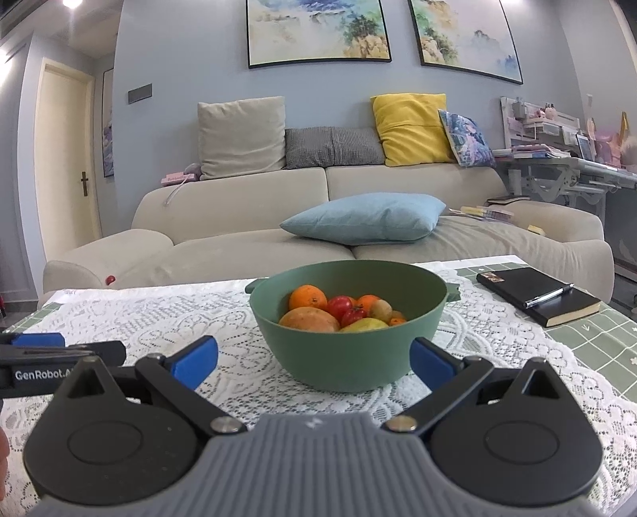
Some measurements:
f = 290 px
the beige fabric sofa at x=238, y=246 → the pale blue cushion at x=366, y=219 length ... 0.392 m
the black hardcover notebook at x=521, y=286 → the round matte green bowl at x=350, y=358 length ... 0.376 m
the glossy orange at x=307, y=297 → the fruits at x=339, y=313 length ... 0.043 m
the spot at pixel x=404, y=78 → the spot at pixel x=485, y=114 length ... 0.563 m
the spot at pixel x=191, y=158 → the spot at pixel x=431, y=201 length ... 1.249 m
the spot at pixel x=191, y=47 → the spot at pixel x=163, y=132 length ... 0.561 m
